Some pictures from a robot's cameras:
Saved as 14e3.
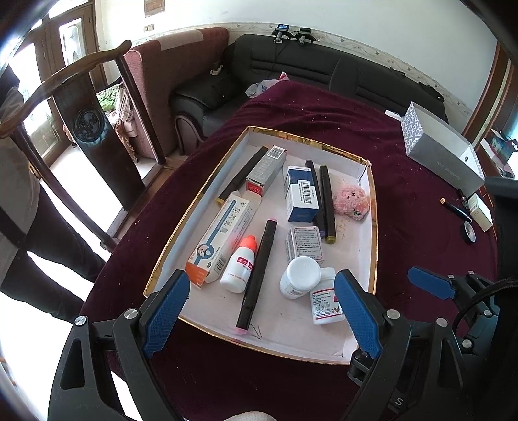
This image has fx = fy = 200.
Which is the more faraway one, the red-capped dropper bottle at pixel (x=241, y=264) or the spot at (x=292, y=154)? the spot at (x=292, y=154)
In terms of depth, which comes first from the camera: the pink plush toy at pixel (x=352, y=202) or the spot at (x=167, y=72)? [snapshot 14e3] the pink plush toy at pixel (x=352, y=202)
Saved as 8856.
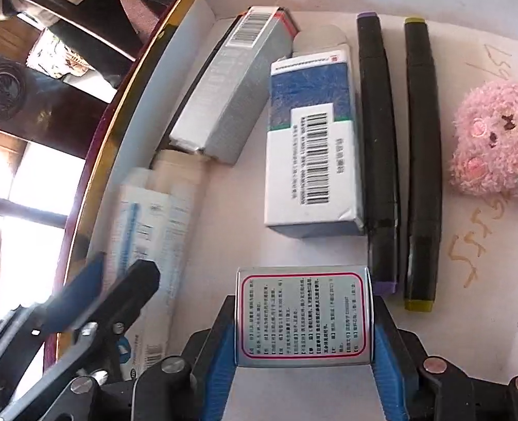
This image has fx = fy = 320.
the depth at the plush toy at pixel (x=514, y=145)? 9.2 cm
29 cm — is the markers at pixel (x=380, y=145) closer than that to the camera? yes
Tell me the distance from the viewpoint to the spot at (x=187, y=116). 16.5 cm
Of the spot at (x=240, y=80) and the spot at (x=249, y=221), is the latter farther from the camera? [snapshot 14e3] no
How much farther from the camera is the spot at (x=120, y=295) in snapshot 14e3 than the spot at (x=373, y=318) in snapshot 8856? 8.4 cm
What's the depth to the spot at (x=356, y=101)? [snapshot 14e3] 53.7 cm
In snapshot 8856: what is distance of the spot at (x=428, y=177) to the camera 11.5 cm
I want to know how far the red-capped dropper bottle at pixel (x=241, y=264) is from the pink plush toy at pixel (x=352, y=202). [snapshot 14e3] 17.0 cm
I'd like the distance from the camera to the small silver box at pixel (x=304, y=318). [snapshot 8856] 10.0 cm
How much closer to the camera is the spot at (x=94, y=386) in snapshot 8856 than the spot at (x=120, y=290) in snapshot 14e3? 11.3 cm
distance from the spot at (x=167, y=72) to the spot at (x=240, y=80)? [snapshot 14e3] 55.3 cm
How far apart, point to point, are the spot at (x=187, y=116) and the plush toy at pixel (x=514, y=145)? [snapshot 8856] 15.8 cm
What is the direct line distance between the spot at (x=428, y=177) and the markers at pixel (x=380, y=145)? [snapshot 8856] 2.5 cm
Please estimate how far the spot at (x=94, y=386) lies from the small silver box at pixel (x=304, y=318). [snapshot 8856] 7.0 cm
